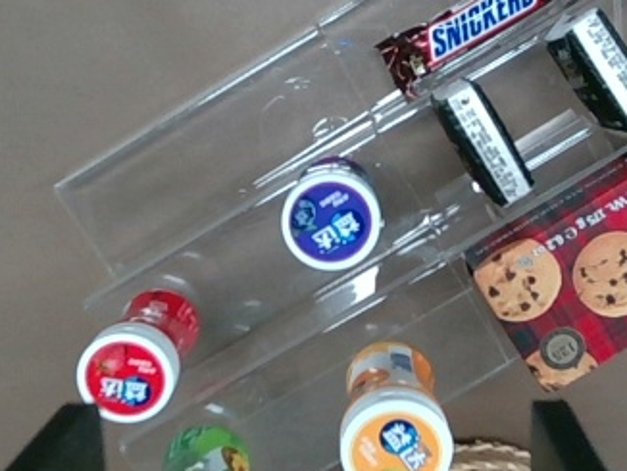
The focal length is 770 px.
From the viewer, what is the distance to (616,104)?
0.401 metres

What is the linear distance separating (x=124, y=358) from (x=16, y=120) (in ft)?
0.793

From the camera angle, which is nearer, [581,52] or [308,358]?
[581,52]

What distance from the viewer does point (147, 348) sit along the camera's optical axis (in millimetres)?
438

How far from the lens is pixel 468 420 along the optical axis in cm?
63.1

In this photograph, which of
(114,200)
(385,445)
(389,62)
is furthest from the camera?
(114,200)

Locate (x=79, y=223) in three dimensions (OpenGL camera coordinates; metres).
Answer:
(-0.177, 0.010, -0.600)

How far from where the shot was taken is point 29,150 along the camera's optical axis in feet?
1.936

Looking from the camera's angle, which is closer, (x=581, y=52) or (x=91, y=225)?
(x=581, y=52)

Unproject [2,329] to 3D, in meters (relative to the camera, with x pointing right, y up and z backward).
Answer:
(-0.239, -0.071, -0.627)

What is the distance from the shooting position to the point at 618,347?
434 mm

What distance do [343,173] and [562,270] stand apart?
13.4cm

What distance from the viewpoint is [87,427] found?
14.3 centimetres

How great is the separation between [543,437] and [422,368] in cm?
31.0

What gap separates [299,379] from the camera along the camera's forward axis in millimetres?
594

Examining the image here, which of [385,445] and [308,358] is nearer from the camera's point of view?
[385,445]

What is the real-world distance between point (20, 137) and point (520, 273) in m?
0.384

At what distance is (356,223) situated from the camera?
0.406 meters

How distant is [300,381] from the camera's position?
1.948 ft

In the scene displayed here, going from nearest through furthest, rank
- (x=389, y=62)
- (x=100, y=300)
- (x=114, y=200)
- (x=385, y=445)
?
1. (x=385, y=445)
2. (x=389, y=62)
3. (x=100, y=300)
4. (x=114, y=200)

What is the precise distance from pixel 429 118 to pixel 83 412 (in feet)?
1.502

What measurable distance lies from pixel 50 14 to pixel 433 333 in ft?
1.184

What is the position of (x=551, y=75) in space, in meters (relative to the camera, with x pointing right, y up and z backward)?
(0.178, 0.119, -0.553)
